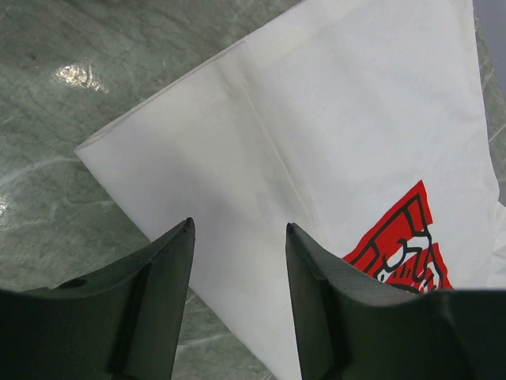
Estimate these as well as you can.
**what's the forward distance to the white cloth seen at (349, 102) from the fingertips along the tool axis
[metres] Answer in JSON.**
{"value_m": 0.151}

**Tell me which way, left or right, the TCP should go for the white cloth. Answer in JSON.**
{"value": "right"}

